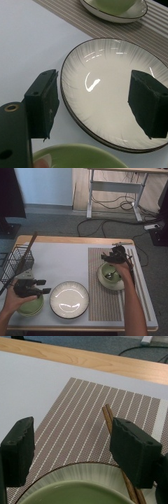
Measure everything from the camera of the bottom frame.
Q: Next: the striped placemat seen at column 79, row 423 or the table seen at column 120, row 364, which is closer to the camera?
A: the striped placemat
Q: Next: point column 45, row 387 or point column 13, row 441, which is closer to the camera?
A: point column 13, row 441
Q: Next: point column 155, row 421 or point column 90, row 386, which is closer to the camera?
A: point column 155, row 421
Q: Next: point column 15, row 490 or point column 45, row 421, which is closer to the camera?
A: point column 15, row 490
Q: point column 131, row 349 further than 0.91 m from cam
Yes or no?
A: yes
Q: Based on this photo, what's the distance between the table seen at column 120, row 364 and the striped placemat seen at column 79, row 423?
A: 0.175 m
